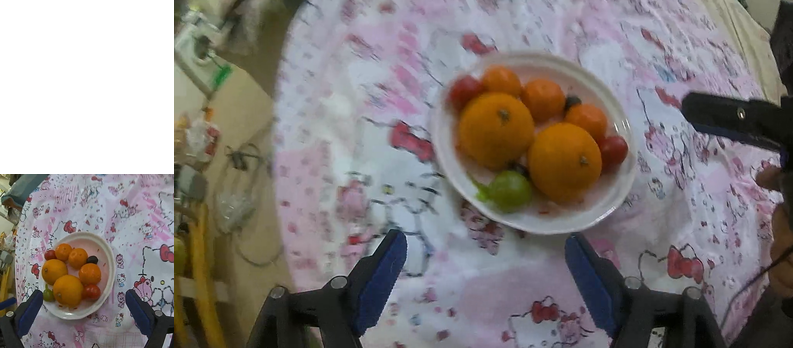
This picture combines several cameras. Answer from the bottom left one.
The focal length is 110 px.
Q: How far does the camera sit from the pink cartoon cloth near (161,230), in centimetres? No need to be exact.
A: ~17 cm
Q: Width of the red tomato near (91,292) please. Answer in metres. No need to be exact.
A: ~0.03 m
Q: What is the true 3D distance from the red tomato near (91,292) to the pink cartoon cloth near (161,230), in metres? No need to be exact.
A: ~0.18 m
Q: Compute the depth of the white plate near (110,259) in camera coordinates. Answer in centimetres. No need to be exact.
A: ~20 cm
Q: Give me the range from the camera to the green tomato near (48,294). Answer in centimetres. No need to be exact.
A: ~23 cm
